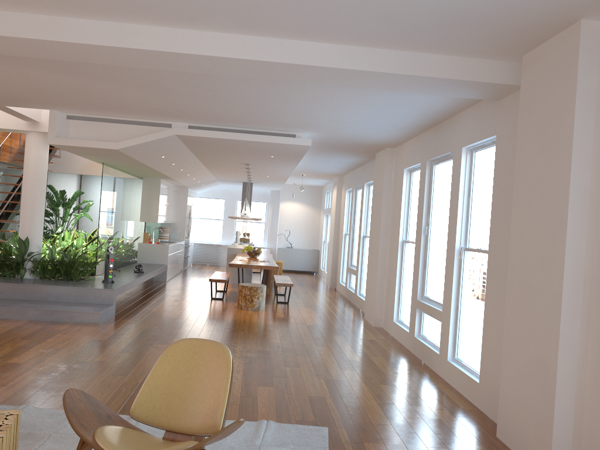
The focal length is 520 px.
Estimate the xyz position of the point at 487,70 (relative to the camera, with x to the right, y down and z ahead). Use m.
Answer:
(1.42, -1.17, 3.94)

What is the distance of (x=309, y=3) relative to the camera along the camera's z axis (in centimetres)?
317

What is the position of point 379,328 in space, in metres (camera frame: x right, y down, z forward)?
(1.18, 1.54, 7.74)

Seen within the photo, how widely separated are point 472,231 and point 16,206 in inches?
316

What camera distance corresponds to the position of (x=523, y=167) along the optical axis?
145 inches

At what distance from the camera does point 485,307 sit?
442 cm

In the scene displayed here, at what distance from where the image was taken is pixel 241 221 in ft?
55.4

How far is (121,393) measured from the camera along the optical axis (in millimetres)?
4161

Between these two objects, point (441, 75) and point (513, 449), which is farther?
point (441, 75)

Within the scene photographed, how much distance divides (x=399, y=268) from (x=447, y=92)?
340 centimetres

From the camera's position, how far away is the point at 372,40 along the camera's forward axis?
3.71 meters

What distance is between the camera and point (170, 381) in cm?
292

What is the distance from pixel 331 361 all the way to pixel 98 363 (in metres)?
2.36

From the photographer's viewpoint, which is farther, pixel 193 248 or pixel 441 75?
pixel 193 248

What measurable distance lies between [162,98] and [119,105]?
83 cm

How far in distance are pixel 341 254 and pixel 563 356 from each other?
8834 mm

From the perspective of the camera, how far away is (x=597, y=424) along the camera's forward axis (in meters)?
2.91

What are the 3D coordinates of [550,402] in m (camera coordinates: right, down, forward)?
(1.53, 1.08, 3.17)

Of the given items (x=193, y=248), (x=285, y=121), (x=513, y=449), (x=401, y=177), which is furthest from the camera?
(x=193, y=248)

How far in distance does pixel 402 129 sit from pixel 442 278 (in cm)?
190

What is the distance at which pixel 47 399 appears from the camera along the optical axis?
3921 millimetres

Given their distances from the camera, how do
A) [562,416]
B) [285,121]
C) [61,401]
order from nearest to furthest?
[562,416]
[61,401]
[285,121]

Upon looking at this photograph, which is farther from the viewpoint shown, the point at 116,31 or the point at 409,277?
the point at 409,277
